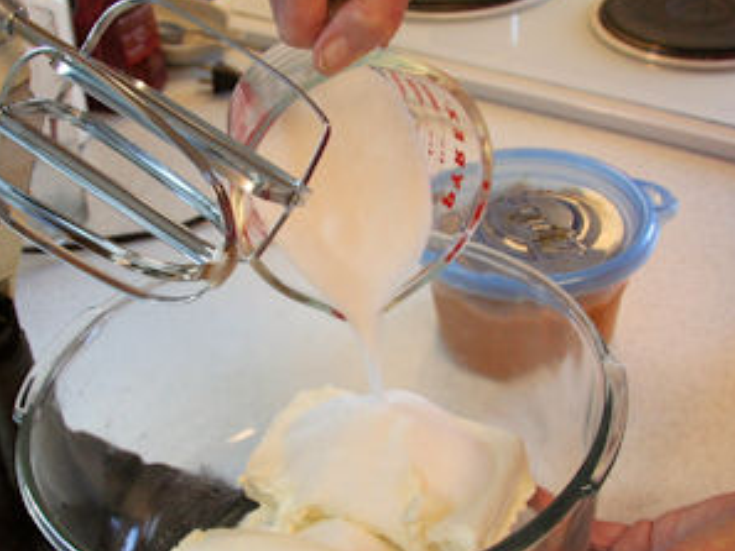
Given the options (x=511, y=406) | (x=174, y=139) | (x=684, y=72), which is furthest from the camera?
(x=684, y=72)

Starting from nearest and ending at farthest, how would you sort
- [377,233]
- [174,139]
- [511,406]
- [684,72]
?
[174,139] < [377,233] < [511,406] < [684,72]

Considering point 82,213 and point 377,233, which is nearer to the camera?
point 377,233

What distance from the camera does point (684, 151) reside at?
1155 mm

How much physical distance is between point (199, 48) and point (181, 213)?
29 centimetres

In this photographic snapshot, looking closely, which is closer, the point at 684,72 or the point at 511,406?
the point at 511,406

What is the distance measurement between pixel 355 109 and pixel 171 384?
0.25 m

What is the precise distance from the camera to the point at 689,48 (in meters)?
1.24

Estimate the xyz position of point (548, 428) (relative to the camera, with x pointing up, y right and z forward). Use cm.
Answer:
(-10, 12, 82)

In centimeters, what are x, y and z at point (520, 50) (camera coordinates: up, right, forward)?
(23, 16, 127)

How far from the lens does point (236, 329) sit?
0.87 m

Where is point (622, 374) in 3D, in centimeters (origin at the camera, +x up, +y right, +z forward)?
(-6, 14, 69)

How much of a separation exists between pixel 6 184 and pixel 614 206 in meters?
0.51

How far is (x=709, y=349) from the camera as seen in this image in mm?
936

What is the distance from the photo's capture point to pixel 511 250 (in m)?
0.90

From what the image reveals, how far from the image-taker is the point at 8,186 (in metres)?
0.57

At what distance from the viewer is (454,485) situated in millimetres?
724

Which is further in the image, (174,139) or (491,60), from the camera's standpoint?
(491,60)

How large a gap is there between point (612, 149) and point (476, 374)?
1.22ft

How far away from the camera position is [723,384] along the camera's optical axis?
0.90m

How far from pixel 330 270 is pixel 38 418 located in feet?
0.61

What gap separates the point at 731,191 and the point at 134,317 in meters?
0.58

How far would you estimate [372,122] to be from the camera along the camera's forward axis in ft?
2.32
